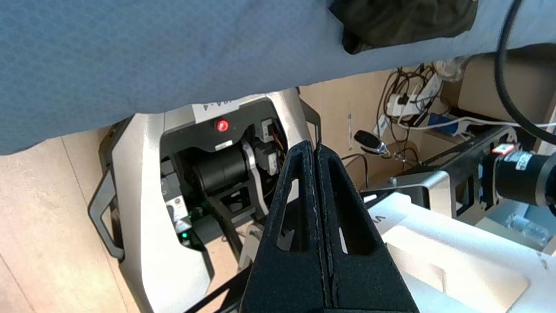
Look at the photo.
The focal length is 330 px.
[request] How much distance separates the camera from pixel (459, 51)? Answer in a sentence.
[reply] The depth is 562 mm.
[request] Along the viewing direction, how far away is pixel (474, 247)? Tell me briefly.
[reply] 325 mm from the camera.
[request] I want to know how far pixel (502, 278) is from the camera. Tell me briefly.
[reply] Approximately 297 mm.
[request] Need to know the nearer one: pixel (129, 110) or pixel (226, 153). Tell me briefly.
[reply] Looks like pixel (129, 110).
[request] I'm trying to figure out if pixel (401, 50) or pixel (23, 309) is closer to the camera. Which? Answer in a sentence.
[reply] Pretty sure it's pixel (401, 50).
